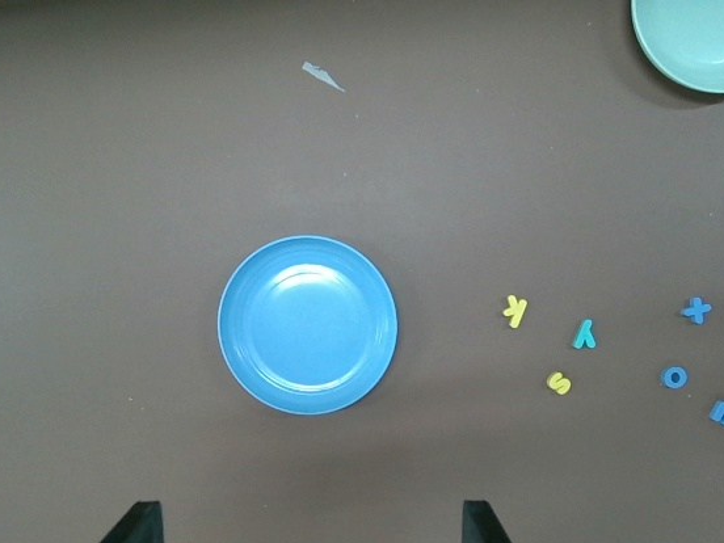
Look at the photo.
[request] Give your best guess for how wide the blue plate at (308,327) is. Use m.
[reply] 0.199 metres
